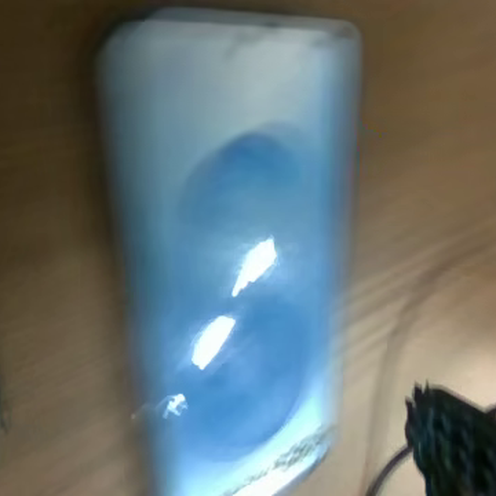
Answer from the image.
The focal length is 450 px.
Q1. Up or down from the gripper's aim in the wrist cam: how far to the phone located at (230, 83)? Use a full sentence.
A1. The up/down move of the end effector in its own frame that lines it up with the phone located at (230, 83) is 6 centimeters up.

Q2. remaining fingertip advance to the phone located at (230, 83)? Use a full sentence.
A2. The axial distance from the jaws to the phone located at (230, 83) is 5 centimeters.

